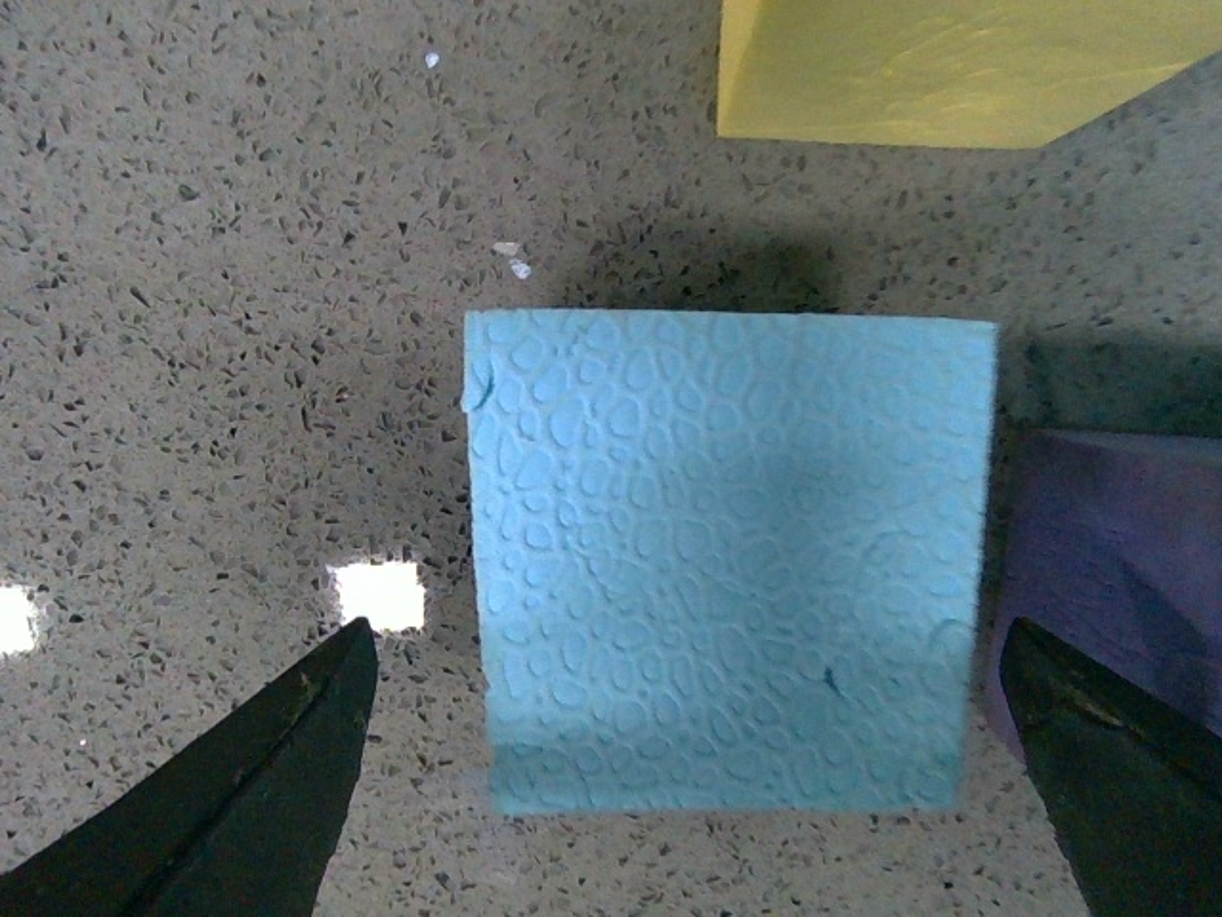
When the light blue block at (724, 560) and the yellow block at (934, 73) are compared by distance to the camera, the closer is the light blue block.
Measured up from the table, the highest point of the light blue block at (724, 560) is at 6.0 centimeters.
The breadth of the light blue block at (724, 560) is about 5.3 centimeters.
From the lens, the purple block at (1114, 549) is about 10.3 centimeters away.
